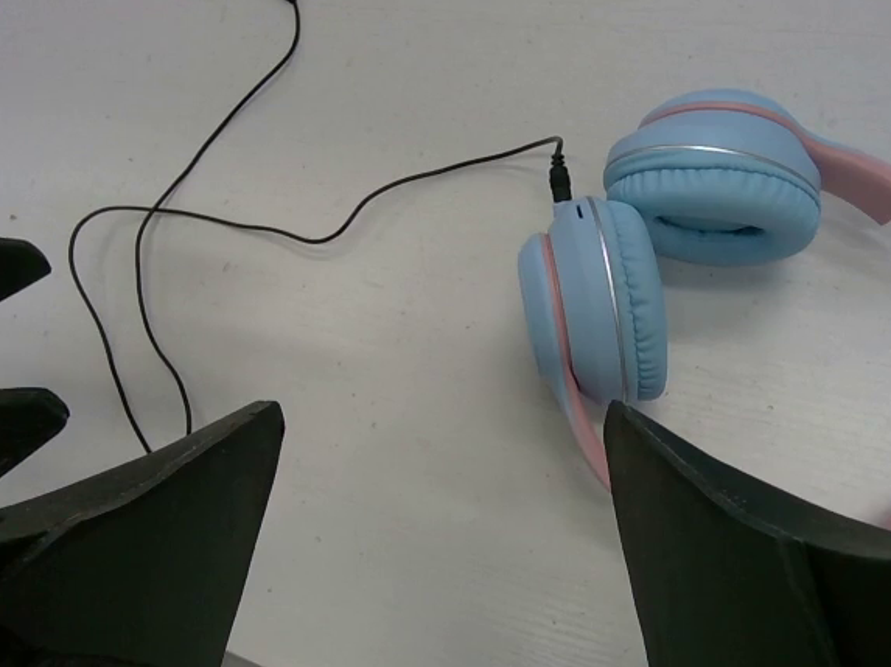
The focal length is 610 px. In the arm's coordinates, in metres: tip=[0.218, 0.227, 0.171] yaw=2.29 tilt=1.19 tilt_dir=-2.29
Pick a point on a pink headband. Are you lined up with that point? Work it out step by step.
Pink headband: at (859, 179)
Spot straight below the gripper: (551, 473)
Offset right in the image ≈ 0.139 m
Offset up in the image ≈ 0.113 m
Image right, in the arm's axes = (cos(yaw), sin(yaw)) = (cos(2.29), sin(2.29)) = (-0.659, 0.752)
Image up, in the arm's axes = (-sin(yaw), cos(yaw)) = (-0.752, -0.659)
Move = offset right × image right + offset up × image up = 0.139 × (-0.659, 0.752) + 0.113 × (-0.752, -0.659) = (-0.177, 0.030) m
Goal = tip + move = (0.218, 0.227) + (-0.177, 0.030) = (0.041, 0.257) m
Length of the move = √((-0.177)² + 0.030²) = 0.180 m
Lined up (within 0.02 m)? 0.180 ≥ 0.02, so no
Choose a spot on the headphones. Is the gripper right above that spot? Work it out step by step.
Headphones: at (717, 181)
Spot straight below the gripper: (551, 473)
Offset right in the image ≈ 0.080 m
Offset up in the image ≈ 0.102 m
Image right, in the arm's axes = (cos(yaw), sin(yaw)) = (cos(2.29), sin(2.29)) = (-0.659, 0.752)
Image up, in the arm's axes = (-sin(yaw), cos(yaw)) = (-0.752, -0.659)
Move = offset right × image right + offset up × image up = 0.080 × (-0.659, 0.752) + 0.102 × (-0.752, -0.659) = (-0.129, -0.007) m
Goal = tip + move = (0.218, 0.227) + (-0.129, -0.007) = (0.089, 0.220) m
Length of the move = √((-0.129)² + (-0.007)²) = 0.129 m
Lined up (within 0.02 m)? 0.129 ≥ 0.02, so no
